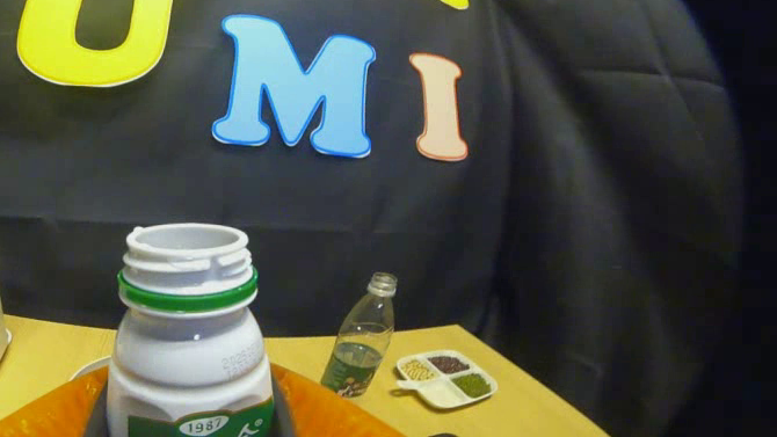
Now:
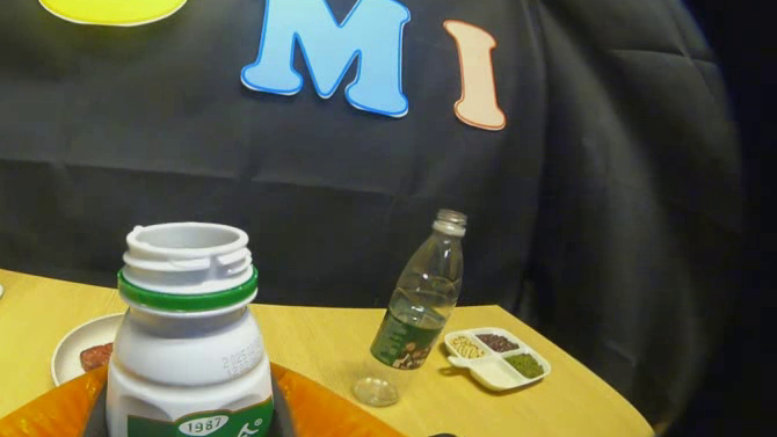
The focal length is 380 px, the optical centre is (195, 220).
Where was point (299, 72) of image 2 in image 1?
[267, 123]
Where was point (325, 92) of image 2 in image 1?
[291, 140]
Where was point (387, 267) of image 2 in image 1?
[353, 294]
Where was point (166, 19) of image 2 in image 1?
[141, 77]
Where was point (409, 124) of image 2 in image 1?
[372, 163]
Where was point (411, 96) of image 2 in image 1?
[374, 136]
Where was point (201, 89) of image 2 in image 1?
[176, 144]
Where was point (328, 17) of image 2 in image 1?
[295, 65]
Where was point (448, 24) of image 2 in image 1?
[413, 58]
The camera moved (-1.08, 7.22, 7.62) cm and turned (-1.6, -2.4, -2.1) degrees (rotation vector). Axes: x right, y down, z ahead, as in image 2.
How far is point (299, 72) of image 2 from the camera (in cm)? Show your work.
In image 1: (267, 123)
Lens distortion: too large to triangulate
Estimated depth ≈ 60.1 cm
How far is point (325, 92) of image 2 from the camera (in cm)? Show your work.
In image 1: (291, 140)
Lens distortion: too large to triangulate
Estimated depth ≈ 61.3 cm
